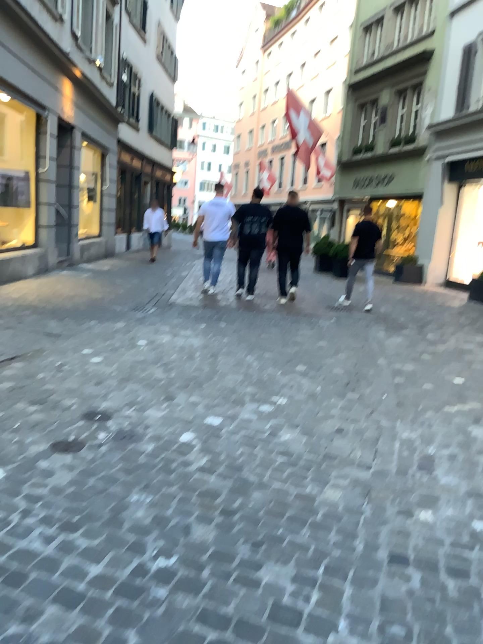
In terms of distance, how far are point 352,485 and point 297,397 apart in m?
1.34

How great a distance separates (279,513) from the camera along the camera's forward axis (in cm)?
232

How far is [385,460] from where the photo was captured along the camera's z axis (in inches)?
116

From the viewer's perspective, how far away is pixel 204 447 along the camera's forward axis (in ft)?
9.53

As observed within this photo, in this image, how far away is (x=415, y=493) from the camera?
2.61 meters

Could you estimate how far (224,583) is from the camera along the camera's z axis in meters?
1.82

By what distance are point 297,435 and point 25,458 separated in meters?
1.51

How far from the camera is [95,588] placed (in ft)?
5.69

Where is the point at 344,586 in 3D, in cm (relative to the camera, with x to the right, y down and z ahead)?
(36, 94, 187)

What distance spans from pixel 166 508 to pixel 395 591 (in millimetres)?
949

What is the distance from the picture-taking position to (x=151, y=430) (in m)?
3.06

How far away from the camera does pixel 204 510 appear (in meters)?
2.28

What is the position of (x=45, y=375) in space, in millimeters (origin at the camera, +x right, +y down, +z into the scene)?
(-1423, 437, 3916)

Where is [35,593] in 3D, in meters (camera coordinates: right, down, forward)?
(-0.65, 0.88, 1.69)

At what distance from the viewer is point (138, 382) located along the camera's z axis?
154 inches

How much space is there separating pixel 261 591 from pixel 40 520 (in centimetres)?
90

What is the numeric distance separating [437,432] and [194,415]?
1557mm
